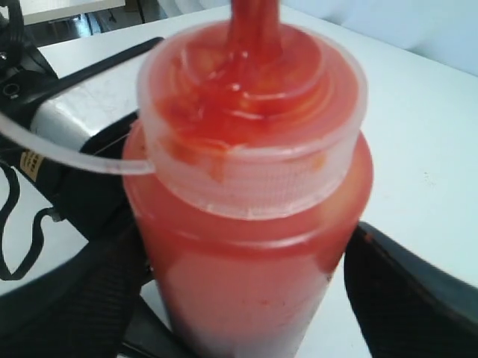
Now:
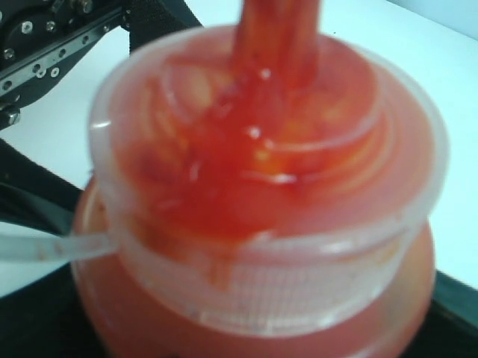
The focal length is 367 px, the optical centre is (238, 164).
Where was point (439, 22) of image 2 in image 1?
[459, 70]
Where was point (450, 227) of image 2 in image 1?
[453, 238]
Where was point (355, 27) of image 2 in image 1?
[380, 78]
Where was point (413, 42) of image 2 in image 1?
[432, 88]
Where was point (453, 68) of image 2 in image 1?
[468, 110]
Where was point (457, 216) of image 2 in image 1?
[460, 230]
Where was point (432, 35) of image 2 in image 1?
[451, 82]
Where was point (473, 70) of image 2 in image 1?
out of view
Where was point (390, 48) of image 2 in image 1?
[410, 94]
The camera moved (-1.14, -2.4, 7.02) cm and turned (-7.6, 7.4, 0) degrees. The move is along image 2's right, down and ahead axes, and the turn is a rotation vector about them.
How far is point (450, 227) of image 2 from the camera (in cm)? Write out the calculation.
Same point in image 1: (453, 238)
Lens distortion: small
Corrected for the turn = (453, 238) rotated by (7.6, -7.4, 0) degrees = (391, 185)
Parallax in x = 391 − 450 = -59 px
Pixels from centre = 391 − 238 = 153 px
Depth = (focal length × move right − pixels from centre × move ahead) ÷ parallax = (367 × (-1.14) − 153 × 7.02) ÷ (-59) = (-418.38 − 1074.06) ÷ (-59) = -1492.44 ÷ (-59) = 25.3 cm
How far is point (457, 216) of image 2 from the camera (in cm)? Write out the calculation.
Same point in image 1: (460, 230)
Lens distortion: small
Corrected for the turn = (460, 230) rotated by (7.6, -7.4, 0) degrees = (397, 178)
Parallax in x = 397 − 457 = -60 px
Pixels from centre = 397 − 238 = 159 px
Depth = (focal length × move right − pixels from centre × move ahead) ÷ parallax = (367 × (-1.14) − 159 × 7.02) ÷ (-60) = (-418.38 − 1116.18) ÷ (-60) = -1534.56 ÷ (-60) = 25.6 cm
